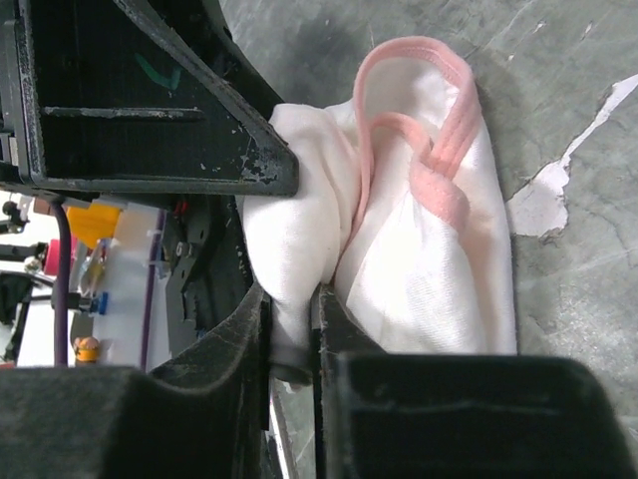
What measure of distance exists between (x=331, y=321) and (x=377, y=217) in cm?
4.7

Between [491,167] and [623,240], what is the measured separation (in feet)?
0.11

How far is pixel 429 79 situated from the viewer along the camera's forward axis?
131 mm

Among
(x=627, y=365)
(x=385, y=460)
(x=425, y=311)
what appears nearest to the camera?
(x=385, y=460)

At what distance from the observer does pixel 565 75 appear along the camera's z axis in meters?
0.10

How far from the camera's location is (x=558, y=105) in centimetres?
10.1

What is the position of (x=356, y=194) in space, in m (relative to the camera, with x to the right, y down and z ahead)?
(0.012, -0.015, 0.143)

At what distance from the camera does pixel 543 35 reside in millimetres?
108

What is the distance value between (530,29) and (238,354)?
10.8cm

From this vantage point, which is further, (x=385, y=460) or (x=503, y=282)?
(x=503, y=282)

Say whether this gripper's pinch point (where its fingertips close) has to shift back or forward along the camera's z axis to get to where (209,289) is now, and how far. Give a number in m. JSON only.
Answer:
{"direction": "forward", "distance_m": 0.127}

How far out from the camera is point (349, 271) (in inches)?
5.55

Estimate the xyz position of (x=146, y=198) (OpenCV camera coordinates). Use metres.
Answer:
(-0.132, -0.032, 0.329)

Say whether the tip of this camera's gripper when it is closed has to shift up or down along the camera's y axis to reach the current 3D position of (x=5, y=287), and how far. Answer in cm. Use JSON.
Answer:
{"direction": "down", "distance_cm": 33.9}

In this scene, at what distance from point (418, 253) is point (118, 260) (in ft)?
2.09

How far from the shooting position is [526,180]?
104mm

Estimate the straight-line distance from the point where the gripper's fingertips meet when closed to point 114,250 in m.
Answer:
0.64

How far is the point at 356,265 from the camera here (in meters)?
0.14

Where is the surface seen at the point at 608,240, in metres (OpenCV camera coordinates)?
(0.058, 0.000, 0.087)

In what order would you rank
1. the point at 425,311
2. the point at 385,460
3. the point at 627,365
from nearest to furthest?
the point at 385,460 → the point at 627,365 → the point at 425,311

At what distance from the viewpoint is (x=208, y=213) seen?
0.28m

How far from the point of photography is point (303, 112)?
14.5cm

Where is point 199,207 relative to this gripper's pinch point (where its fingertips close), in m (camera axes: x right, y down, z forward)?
(-0.077, -0.041, 0.153)

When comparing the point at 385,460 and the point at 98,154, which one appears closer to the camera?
the point at 385,460

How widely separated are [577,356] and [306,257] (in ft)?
0.25

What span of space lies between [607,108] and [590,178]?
0.01 metres
